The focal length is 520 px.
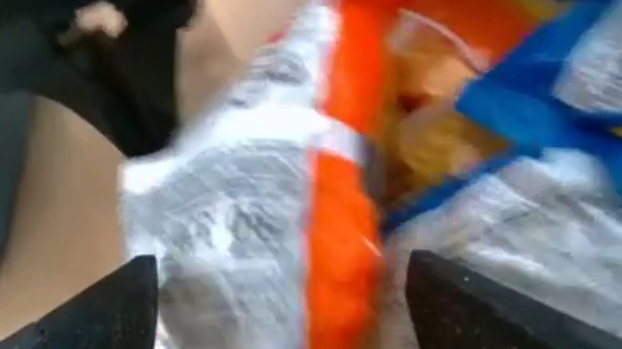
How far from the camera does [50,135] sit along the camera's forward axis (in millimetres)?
251

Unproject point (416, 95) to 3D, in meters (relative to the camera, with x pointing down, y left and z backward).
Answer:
(-0.022, -0.029, -0.151)

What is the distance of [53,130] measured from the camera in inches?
9.92

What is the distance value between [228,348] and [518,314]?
0.192 feet

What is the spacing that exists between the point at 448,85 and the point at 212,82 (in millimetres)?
117

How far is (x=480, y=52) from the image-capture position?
0.146 m

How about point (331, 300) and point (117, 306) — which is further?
point (331, 300)

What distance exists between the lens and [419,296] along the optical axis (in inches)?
4.16

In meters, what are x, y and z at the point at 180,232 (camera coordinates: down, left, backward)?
(0.014, 0.031, -0.119)

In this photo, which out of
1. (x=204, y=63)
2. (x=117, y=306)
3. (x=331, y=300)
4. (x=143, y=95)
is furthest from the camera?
(x=204, y=63)

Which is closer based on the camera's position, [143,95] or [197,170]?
[197,170]

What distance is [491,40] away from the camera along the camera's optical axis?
0.146 meters

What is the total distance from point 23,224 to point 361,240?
19.4 centimetres

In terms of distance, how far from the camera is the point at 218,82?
23.0 cm

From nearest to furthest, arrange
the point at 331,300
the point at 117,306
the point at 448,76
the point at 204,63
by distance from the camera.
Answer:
the point at 117,306
the point at 331,300
the point at 448,76
the point at 204,63

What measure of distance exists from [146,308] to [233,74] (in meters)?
0.157

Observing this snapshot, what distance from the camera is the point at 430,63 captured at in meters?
0.153

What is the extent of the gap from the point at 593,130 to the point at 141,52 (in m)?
0.135

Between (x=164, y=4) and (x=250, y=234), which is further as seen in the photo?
(x=164, y=4)

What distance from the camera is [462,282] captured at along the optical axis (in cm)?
9.0

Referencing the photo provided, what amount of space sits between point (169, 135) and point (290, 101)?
85 millimetres

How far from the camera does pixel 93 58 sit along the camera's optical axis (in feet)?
0.545

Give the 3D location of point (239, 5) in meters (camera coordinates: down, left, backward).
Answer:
(-0.080, 0.034, -0.245)
